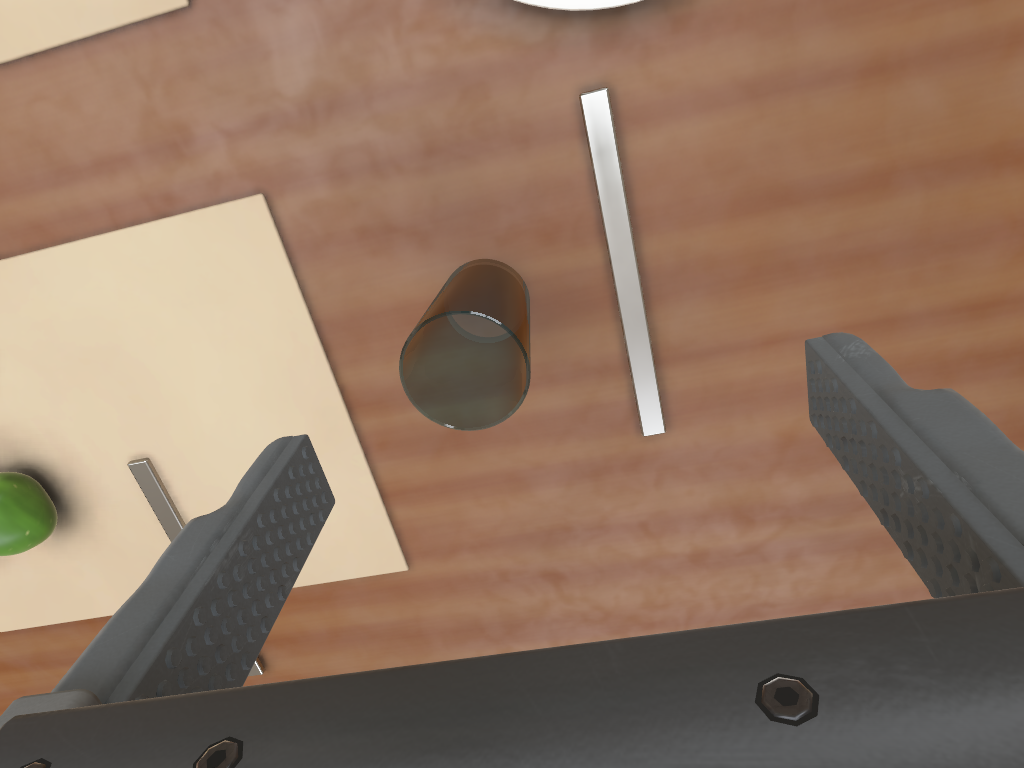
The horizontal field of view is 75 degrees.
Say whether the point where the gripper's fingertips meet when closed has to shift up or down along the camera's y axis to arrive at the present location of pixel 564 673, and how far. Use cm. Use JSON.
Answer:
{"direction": "down", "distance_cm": 1.7}

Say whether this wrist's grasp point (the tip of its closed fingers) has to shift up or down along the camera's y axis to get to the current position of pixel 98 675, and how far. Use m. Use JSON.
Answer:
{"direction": "down", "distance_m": 0.032}

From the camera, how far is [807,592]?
0.56 metres

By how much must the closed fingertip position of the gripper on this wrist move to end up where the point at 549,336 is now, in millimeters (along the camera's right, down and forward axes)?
(18, -43, 320)

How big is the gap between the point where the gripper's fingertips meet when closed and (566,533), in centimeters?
41.0

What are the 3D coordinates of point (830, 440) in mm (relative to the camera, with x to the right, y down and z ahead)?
(63, 11, 133)

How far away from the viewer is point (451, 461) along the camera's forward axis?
20.56 inches

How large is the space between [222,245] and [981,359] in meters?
0.52

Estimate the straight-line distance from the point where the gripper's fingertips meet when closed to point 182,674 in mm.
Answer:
85

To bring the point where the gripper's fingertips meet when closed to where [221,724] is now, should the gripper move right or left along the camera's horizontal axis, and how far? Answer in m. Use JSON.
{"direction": "left", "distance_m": 0.037}

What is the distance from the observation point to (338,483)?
533 millimetres

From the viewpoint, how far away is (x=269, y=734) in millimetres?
63

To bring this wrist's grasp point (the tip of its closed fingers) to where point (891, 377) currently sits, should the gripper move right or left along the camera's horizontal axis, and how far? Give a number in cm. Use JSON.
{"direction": "right", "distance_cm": 5.8}

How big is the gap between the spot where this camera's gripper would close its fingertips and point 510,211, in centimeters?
30.9

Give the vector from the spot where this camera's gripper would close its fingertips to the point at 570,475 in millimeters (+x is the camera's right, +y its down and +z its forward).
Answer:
(37, 61, 369)

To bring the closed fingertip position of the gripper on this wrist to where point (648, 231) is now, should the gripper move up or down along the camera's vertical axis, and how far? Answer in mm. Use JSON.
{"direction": "up", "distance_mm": 109}

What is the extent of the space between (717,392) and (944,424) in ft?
1.28

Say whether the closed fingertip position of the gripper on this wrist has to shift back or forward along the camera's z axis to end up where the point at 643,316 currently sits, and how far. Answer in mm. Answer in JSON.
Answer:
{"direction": "forward", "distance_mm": 303}

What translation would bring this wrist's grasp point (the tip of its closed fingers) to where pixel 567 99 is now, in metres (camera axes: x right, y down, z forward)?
(0.025, -0.181, 0.253)

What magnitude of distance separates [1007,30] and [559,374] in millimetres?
327
